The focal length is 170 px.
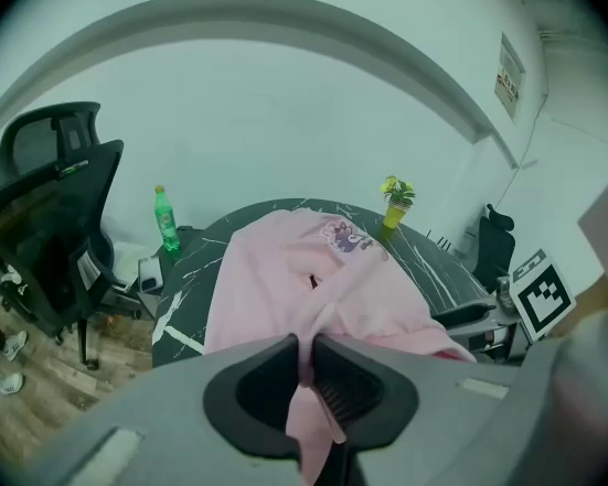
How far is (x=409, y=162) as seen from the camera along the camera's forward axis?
837 mm

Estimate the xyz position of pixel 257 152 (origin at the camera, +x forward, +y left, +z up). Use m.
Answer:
(0.690, 0.206, 0.410)

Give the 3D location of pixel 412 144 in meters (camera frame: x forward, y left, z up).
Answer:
(0.775, -0.605, 0.560)

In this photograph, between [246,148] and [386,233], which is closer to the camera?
[386,233]

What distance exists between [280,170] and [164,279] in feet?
2.14

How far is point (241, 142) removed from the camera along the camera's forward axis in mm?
652

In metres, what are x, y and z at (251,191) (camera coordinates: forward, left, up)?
(0.781, 0.258, 0.256)

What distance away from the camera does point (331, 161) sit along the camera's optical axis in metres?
0.77

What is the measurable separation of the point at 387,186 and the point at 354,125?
1.431 ft

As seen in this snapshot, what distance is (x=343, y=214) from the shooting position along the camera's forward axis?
0.54m

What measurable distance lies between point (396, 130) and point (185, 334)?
109.3 centimetres

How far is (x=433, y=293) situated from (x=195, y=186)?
98.1 centimetres

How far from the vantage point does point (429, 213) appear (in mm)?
1089

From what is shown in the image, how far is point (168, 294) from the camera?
0.580 ft

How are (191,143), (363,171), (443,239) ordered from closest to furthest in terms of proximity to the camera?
(191,143) < (363,171) < (443,239)

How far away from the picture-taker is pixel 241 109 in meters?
0.57

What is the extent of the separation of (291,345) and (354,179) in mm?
900

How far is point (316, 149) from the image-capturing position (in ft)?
2.40

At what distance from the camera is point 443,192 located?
1.00 meters

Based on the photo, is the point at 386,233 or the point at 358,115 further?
the point at 358,115

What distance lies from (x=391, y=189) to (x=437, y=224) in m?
1.05

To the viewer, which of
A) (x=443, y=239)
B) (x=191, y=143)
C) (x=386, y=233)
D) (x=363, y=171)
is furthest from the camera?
(x=443, y=239)

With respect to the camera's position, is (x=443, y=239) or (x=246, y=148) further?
(x=443, y=239)
